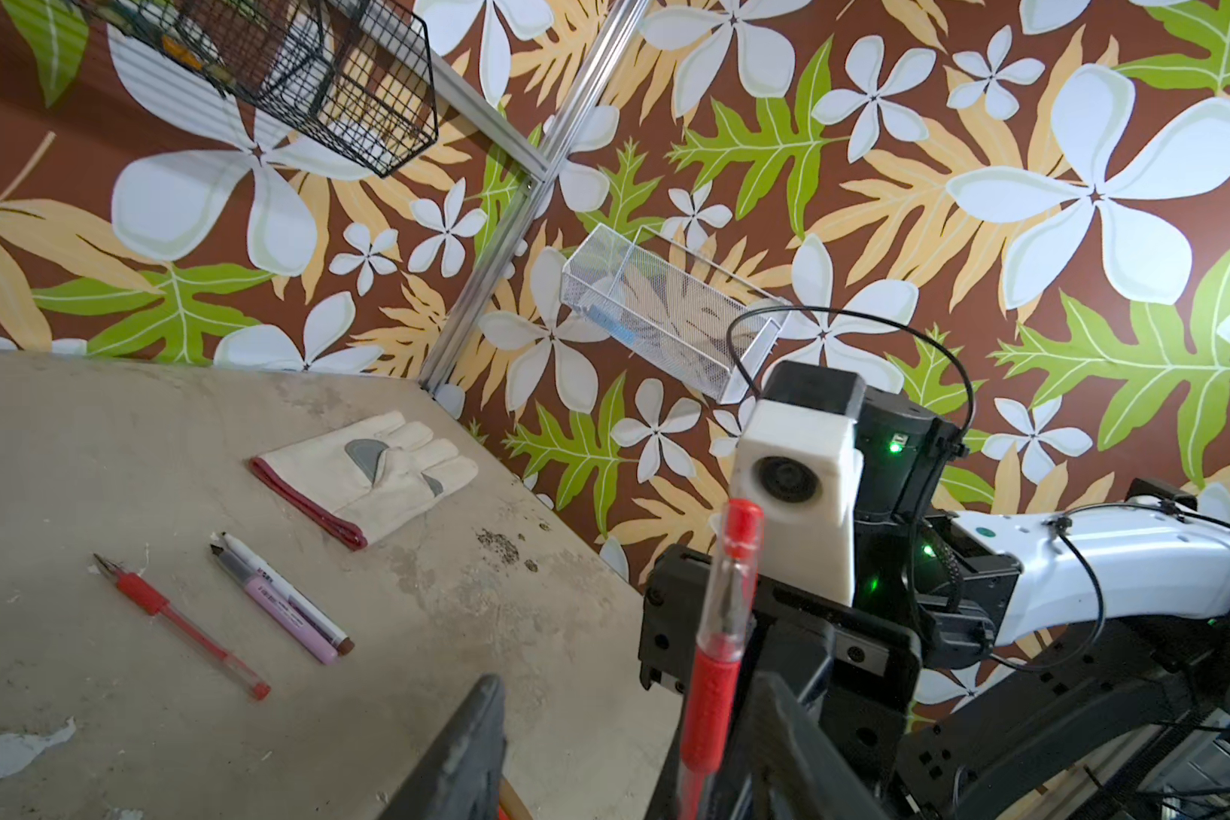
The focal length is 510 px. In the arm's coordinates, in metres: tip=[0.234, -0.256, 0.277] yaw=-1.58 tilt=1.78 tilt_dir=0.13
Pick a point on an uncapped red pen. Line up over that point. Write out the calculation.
Uncapped red pen: at (182, 626)
Spot straight below the gripper: below the image
Error right in the image ≈ -0.167 m
Error up in the image ≈ 0.205 m
Image right, in the arm's axes = (cos(yaw), sin(yaw)) = (cos(-1.58), sin(-1.58)) = (-0.009, -1.000)
Image up, in the arm's axes = (-sin(yaw), cos(yaw)) = (1.000, -0.009)
Move = error right × image right + error up × image up = -0.167 × (-0.009, -1.000) + 0.205 × (1.000, -0.009) = (0.207, 0.165) m
Target = tip + move = (0.234, -0.256) + (0.207, 0.165) = (0.441, -0.091) m
Length of the move = √(0.207² + 0.165²) = 0.265 m
Lined up before the move (within 0.02 m)? 0.265 ≥ 0.02, so no
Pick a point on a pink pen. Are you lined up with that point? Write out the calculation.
Pink pen: at (296, 623)
Spot straight below the gripper: below the image
Error right in the image ≈ -0.117 m
Error up in the image ≈ 0.245 m
Image right, in the arm's axes = (cos(yaw), sin(yaw)) = (cos(-1.58), sin(-1.58)) = (-0.009, -1.000)
Image up, in the arm's axes = (-sin(yaw), cos(yaw)) = (1.000, -0.009)
Move = error right × image right + error up × image up = -0.117 × (-0.009, -1.000) + 0.245 × (1.000, -0.009) = (0.246, 0.115) m
Target = tip + move = (0.234, -0.256) + (0.246, 0.115) = (0.480, -0.141) m
Length of the move = √(0.246² + 0.115²) = 0.272 m
Lined up (within 0.02 m)? 0.272 ≥ 0.02, so no
